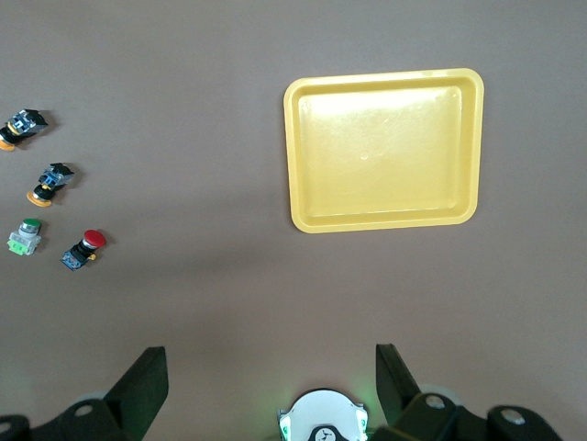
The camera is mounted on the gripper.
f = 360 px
Input: What distance is the spot at pixel [51, 127] from the camera at? Reply in plain English.
Output: About 620 millimetres.
Input: If I'm looking through this camera, how far away is the yellow tray at [292, 156]? Reply in plain English. If something is missing from the image, reply "null".
Output: About 610 millimetres from the camera.
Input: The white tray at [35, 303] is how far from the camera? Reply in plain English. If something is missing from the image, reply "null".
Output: null
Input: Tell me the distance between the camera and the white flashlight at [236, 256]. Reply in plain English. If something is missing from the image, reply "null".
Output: null
